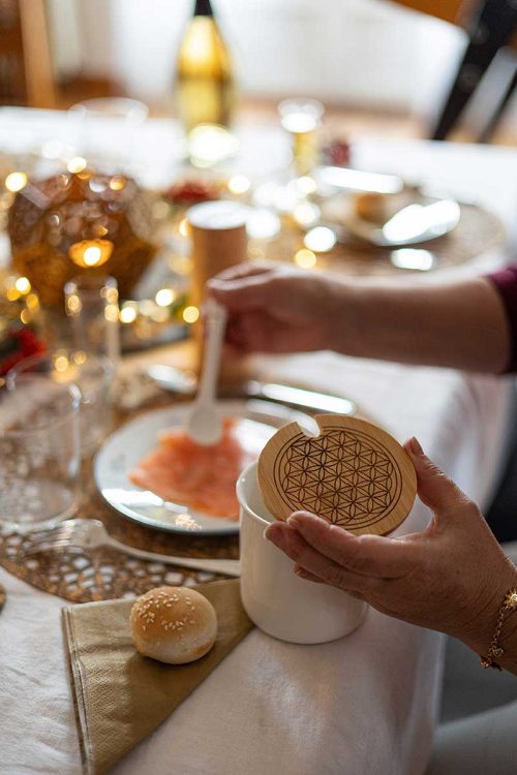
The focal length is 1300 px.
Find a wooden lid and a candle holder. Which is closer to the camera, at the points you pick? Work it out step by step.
Wooden lid: at (338, 474), depth ≈ 101.4 cm
Candle holder: at (81, 230), depth ≈ 136.3 cm
Depths: 101.4 < 136.3
Closer: wooden lid
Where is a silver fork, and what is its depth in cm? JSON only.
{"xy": [102, 537], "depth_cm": 112.7}
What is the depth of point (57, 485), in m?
1.180
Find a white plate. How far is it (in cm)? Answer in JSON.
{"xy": [148, 440], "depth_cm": 124.6}
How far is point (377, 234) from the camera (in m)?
1.611
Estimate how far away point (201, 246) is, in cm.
135.6
